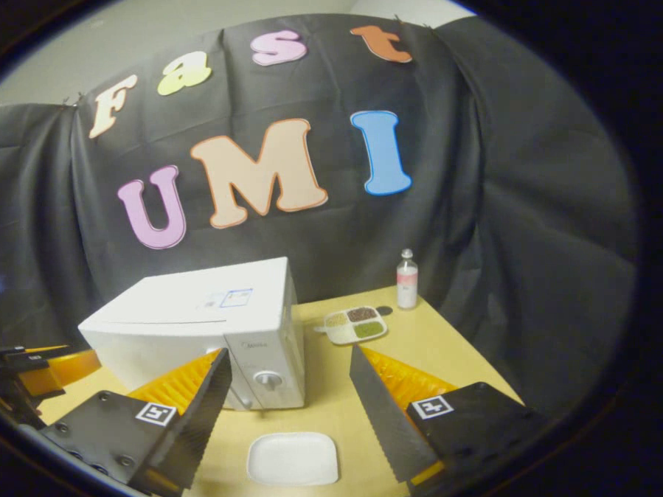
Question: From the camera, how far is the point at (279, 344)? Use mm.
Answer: 276mm

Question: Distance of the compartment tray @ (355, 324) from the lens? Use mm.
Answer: 604mm

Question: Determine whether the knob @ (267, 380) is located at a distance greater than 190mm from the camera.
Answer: Yes

